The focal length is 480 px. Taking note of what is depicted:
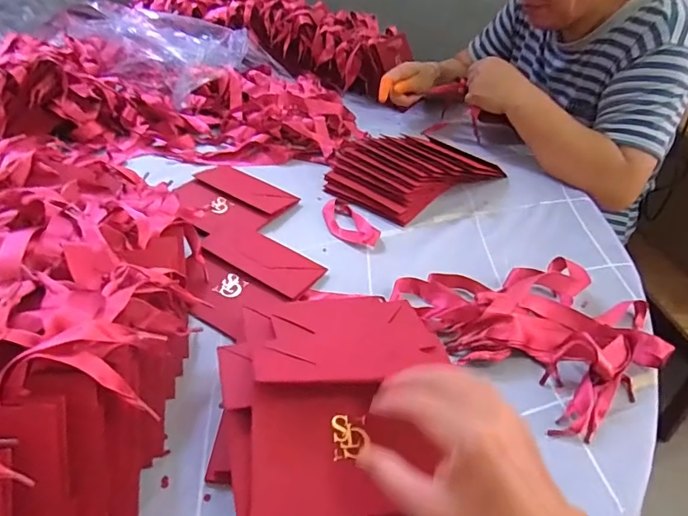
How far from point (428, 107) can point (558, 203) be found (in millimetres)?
413

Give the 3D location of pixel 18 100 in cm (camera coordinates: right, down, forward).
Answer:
(-48.9, -23.8, 71.6)

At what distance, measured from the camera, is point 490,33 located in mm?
1056

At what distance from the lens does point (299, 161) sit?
0.786 m

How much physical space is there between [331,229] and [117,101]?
461 mm

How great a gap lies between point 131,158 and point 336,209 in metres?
0.349

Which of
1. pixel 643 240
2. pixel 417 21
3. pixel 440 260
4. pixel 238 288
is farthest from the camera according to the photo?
pixel 417 21

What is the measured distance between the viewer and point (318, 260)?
22.95 inches

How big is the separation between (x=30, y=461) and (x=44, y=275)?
15.1cm

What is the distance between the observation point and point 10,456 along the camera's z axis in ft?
0.881

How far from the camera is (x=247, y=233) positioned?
1.982 feet

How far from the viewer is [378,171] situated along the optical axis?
0.691 meters

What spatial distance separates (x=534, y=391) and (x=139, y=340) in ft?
1.167

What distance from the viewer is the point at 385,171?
2.256ft

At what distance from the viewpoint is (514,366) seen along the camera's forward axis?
47.5 centimetres

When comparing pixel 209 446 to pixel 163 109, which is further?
pixel 163 109

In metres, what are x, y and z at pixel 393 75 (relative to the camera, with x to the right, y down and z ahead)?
(0.090, -0.334, 0.869)

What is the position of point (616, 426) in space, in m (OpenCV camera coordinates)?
(0.247, 0.153, 0.431)

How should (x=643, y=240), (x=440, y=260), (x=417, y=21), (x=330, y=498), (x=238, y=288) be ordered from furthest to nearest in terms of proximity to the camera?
(x=417, y=21), (x=643, y=240), (x=440, y=260), (x=238, y=288), (x=330, y=498)

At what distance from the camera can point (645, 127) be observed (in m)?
0.759

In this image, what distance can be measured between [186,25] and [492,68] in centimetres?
61.4

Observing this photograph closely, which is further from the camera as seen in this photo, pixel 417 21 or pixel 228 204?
pixel 417 21

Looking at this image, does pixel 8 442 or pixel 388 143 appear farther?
pixel 388 143
